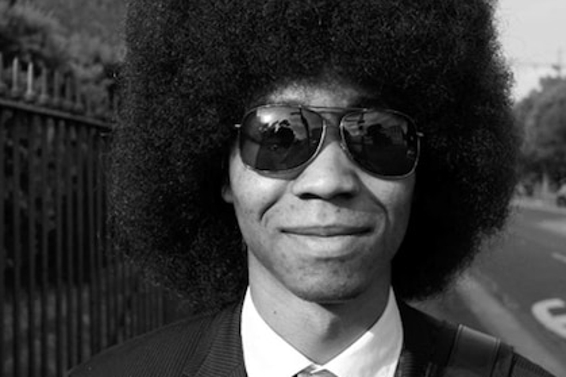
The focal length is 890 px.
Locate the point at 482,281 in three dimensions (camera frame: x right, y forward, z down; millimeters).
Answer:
(3211, 14188, 1492)

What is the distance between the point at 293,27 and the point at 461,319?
334 inches

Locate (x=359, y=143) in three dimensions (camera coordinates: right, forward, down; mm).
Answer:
(137, 1561, -79)

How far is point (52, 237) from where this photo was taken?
5.43 metres

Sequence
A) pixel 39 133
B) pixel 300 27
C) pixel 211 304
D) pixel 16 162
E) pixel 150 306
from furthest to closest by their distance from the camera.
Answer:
pixel 150 306
pixel 39 133
pixel 16 162
pixel 211 304
pixel 300 27

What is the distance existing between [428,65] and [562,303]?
10917 millimetres

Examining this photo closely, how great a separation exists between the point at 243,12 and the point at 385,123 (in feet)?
1.54

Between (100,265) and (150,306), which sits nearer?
(100,265)

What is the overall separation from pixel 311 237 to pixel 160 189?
2.21ft

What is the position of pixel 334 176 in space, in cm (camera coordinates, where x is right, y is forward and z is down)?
(9, 150, -2)

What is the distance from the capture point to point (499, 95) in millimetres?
2102

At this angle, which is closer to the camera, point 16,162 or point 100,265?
point 16,162

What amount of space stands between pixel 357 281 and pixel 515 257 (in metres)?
17.6

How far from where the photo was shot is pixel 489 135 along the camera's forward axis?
206 centimetres

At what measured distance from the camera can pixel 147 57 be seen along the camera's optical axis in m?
2.03

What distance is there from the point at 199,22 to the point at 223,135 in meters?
0.25

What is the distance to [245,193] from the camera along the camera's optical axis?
5.21 feet

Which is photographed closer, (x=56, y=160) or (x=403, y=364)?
(x=403, y=364)

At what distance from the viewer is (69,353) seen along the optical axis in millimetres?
4374

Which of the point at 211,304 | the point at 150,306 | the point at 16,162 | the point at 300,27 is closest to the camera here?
the point at 300,27

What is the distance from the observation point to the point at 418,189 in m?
2.02

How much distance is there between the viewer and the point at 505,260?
1783 cm

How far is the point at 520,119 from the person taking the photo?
2.47 m
